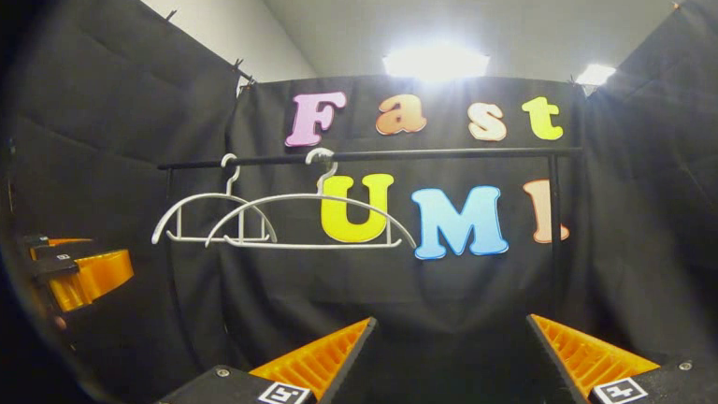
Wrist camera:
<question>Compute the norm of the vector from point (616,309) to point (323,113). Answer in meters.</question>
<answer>approximately 1.449 m</answer>
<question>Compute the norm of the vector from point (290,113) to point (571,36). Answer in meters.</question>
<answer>approximately 2.743 m</answer>
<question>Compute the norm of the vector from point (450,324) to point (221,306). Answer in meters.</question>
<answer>approximately 0.900 m</answer>
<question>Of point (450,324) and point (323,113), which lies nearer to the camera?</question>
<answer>point (450,324)</answer>
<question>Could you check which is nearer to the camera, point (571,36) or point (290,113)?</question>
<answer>point (290,113)</answer>
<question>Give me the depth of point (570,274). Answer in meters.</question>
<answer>approximately 0.881 m</answer>
